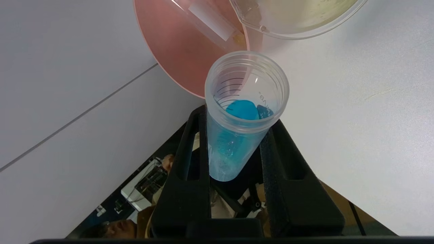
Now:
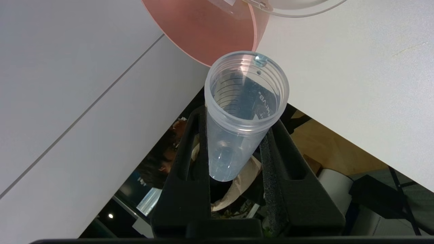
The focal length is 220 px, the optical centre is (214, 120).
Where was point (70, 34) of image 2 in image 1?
[64, 46]
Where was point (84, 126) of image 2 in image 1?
[55, 144]
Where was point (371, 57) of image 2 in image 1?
[347, 99]
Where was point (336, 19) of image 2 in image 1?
[317, 62]
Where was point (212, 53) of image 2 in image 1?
[202, 82]
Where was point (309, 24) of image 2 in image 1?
[293, 65]
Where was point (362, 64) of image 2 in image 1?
[339, 105]
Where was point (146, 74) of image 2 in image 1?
[131, 100]
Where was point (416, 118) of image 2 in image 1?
[387, 160]
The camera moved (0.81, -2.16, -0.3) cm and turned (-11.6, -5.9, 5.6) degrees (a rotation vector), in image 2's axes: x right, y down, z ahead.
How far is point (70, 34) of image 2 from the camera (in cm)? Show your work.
Same point in image 1: (64, 46)
Lens distortion: small
With the camera's turn undone = (64, 46) rotated by (11.6, 5.9, -5.6) degrees = (76, 14)
Shift in y = 14 - 34 = -20 px
Pixels from centre = 14 - 120 = -106 px
Depth = (focal length * move down - pixels from centre * move ahead) / shift = (220 * (-2.16) - (-106) * (-0.3)) / (-20) = (-475.2 - 31.8) / (-20) = -507 / (-20) = 25.4 cm
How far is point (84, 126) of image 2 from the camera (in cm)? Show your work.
Same point in image 1: (55, 144)
Lens distortion: small
With the camera's turn undone = (55, 144) rotated by (11.6, 5.9, -5.6) degrees = (89, 113)
Shift in y = 113 - 126 = -13 px
Pixels from centre = 113 - 120 = -7 px
Depth = (focal length * move down - pixels from centre * move ahead) / shift = (220 * (-2.16) - (-7) * (-0.3)) / (-13) = (-475.2 - 2.1) / (-13) = -477.3 / (-13) = 36.7 cm
